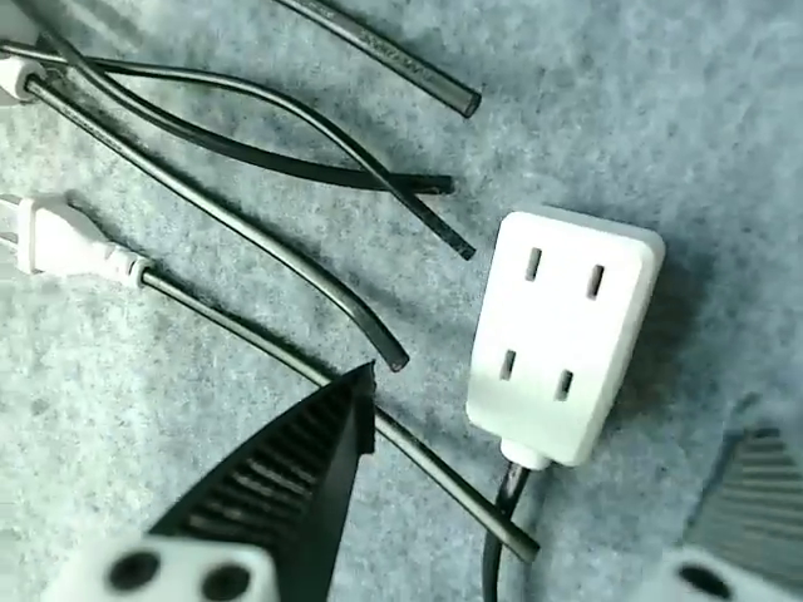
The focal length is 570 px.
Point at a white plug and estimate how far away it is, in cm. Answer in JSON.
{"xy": [572, 276], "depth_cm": 10.2}
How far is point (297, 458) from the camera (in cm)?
10.0
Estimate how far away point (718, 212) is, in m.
0.11
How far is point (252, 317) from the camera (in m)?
0.16
